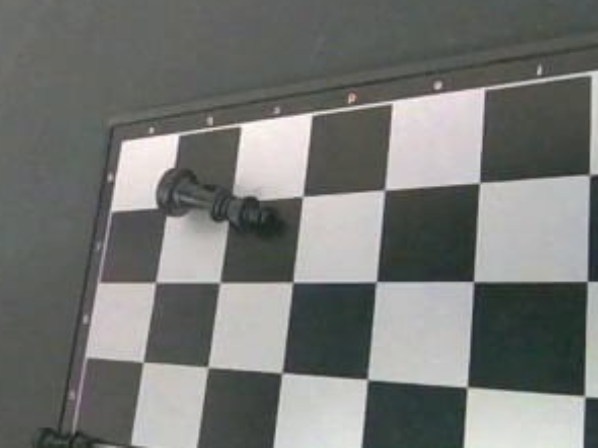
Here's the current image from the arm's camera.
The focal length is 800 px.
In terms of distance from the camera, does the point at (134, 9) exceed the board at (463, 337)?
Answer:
Yes.
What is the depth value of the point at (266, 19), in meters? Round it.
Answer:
0.34 meters.
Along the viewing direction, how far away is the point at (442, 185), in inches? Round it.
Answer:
10 inches.
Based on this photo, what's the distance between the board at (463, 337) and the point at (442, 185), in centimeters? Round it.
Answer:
5 centimeters.
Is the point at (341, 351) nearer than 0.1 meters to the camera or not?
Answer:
No.
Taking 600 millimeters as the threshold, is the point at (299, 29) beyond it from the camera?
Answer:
No.
